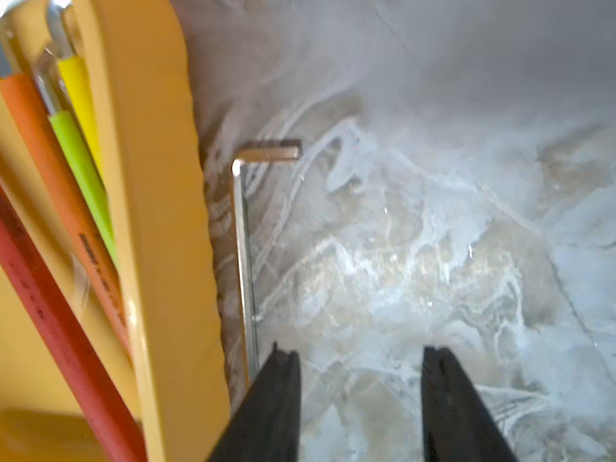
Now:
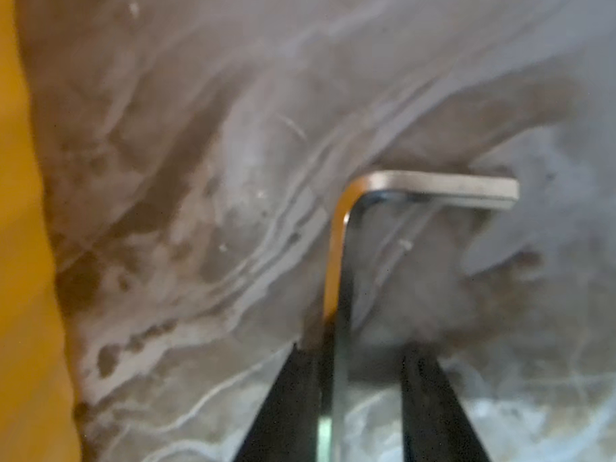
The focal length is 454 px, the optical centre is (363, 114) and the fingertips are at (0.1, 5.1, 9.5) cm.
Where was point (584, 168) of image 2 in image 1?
[371, 135]
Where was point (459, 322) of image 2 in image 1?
[330, 218]
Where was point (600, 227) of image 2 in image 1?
[384, 163]
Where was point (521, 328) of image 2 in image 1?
[359, 220]
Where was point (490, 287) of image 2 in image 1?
[341, 198]
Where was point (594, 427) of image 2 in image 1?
[406, 278]
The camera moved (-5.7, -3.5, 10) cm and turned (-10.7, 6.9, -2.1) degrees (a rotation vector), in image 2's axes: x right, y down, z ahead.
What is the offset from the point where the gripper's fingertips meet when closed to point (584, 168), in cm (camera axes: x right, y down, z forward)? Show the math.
Match in image 1: (371, 135)
Lens distortion: small
Without the rotation = (371, 135) rotated by (10.7, -6.9, 2.1) degrees = (317, 49)
Shift in x = 317 - 584 = -267 px
Pixels from centre = 317 - 363 = -46 px
Depth = (focal length · move right - pixels from centre · move ahead) / shift = (454 · (-5.7) - (-46) · 10) / (-267) = (-2587.8 - (-460)) / (-267) = -2127.8 / (-267) = 8.0 cm
Right of the camera = (x - centre x) · depth / focal length = (584 - 363) · 8.0 / 454 = 3.9 cm
Down from the camera = (y - centre y) · depth / focal length = (168 - 114) · 8.0 / 454 = 1.0 cm
From the fingertips = (right, down, depth) - fingertips = (3.9, 1.0, 8.0) - (0.1, 5.1, 9.5) = (3.8, -4.1, -1.5) cm
If I closed now, would that point be between the fingertips? no
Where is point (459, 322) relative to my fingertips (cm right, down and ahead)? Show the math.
Match in image 1: (330, 218)
Lens distortion: small
Without the rotation = (330, 218) rotated by (10.7, -6.9, 2.1) degrees = (273, 130)
Shift in y = 130 - 322 = -192 px
Pixels from centre = 130 - 114 = 16 px
Depth = (focal length · move down - pixels from centre · move ahead) / shift = (454 · (-3.5) - 16 · 10) / (-192) = (-1589 - 160) / (-192) = -1749 / (-192) = 9.1 cm
Right of the camera ≈ 1.9 cm
Down from the camera ≈ 3.9 cm
From the fingertips = (right, down, depth) - fingertips = (1.9, 3.9, 9.1) - (0.1, 5.1, 9.5) = (1.8, -1.2, -0.4) cm
If I closed now, would that point be between the fingertips? maybe
